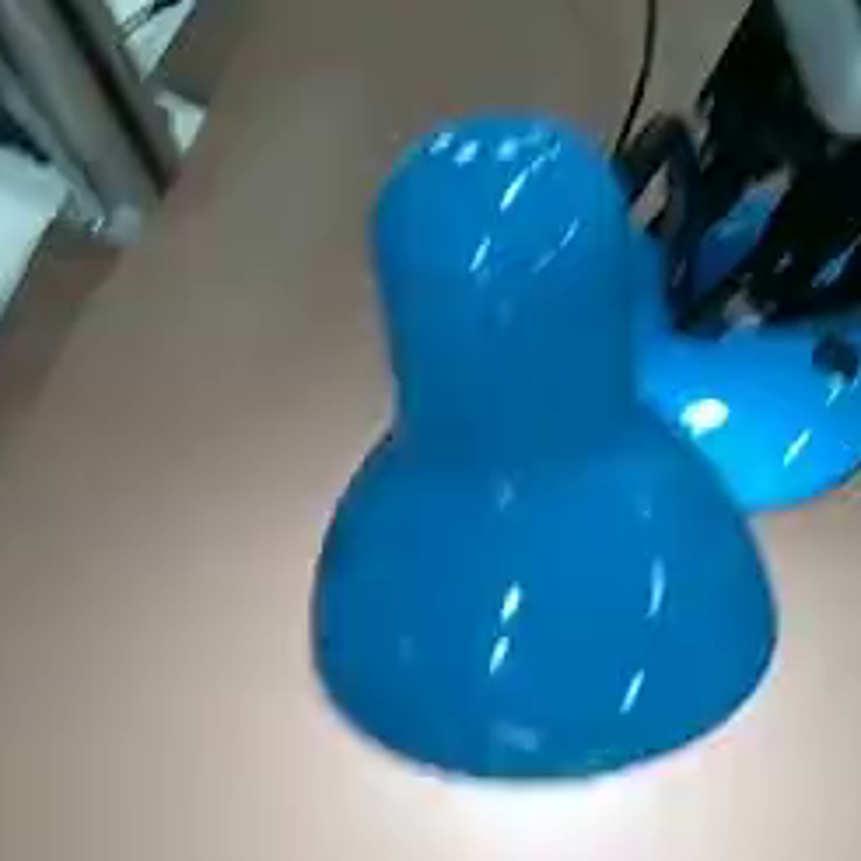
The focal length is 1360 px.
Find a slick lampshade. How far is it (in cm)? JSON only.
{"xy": [540, 530], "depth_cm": 28.7}
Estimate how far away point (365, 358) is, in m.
0.596
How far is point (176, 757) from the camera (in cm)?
56.5
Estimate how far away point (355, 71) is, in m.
0.625
